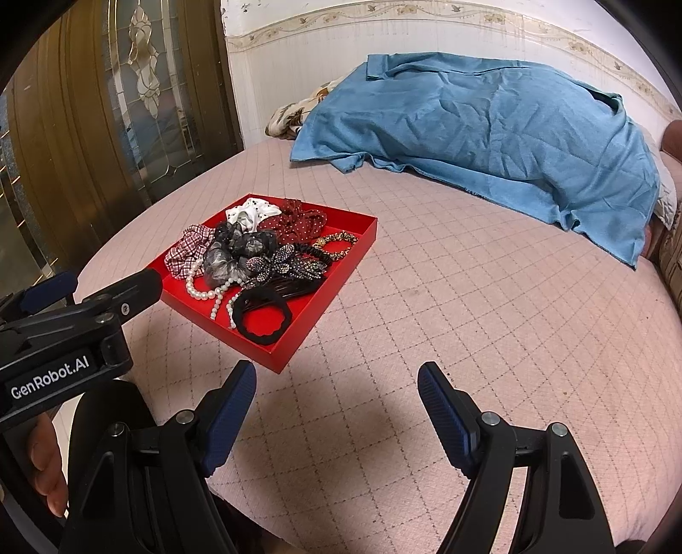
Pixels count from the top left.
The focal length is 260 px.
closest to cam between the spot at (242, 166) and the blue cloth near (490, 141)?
Closer: the blue cloth near (490, 141)

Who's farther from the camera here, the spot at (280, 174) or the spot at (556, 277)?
My answer is the spot at (280, 174).

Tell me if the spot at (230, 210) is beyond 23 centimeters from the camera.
Yes.

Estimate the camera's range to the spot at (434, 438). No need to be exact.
Roughly 17 centimeters from the viewpoint.

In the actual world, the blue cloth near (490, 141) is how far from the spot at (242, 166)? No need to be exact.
Looks like 65 centimeters.

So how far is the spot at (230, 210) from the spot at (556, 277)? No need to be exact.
Looks like 51 centimeters.

